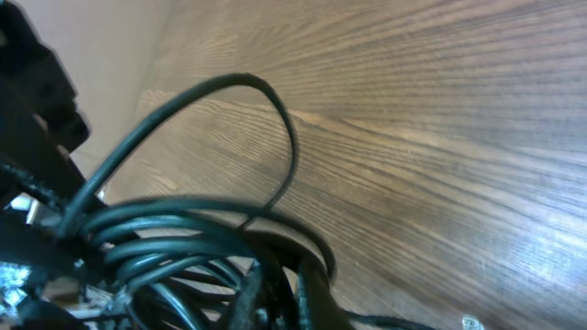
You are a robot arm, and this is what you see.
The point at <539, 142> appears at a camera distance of 18 centimetres.
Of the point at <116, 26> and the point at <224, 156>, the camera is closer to the point at <224, 156>.
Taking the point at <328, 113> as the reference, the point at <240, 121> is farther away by 12 centimetres.
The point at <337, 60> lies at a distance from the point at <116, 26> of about 76 centimetres.
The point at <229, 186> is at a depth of 40 centimetres.
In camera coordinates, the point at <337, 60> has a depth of 32 centimetres.
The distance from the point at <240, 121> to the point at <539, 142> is 34 centimetres.
